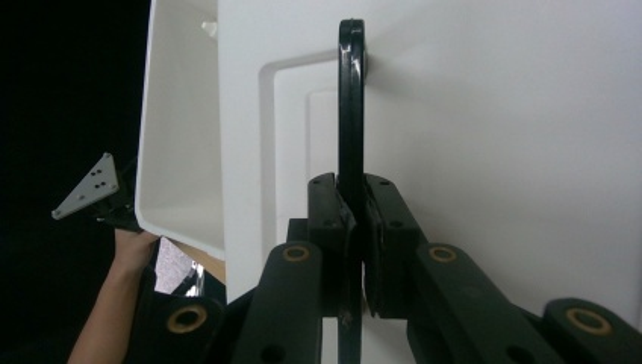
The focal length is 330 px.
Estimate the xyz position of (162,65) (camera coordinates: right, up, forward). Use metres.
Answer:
(-0.160, 0.117, 0.331)

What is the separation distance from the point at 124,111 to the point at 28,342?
84.2 cm

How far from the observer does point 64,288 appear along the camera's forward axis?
112.3cm

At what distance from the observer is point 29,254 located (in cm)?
103.4

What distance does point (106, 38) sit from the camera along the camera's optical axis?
108.1 cm

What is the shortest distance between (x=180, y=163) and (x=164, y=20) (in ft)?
0.473

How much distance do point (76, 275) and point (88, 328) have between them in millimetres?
804

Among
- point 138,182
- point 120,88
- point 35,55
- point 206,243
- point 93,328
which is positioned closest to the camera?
point 206,243

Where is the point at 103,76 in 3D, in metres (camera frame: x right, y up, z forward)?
(-0.728, 0.352, 1.097)

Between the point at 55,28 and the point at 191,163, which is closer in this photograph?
the point at 191,163

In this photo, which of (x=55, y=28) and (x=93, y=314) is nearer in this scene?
(x=93, y=314)

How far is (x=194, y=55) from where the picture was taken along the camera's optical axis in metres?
0.355

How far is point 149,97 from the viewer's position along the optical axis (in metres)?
0.324

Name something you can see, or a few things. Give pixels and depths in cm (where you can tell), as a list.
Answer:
- bin (182, 152): 35.6 cm
- thin handle (349, 99)
- lid (491, 114)

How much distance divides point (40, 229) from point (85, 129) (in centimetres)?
34.7

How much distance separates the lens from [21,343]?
1.093 metres

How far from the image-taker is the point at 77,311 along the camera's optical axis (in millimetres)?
1171

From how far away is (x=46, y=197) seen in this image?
103.3 centimetres
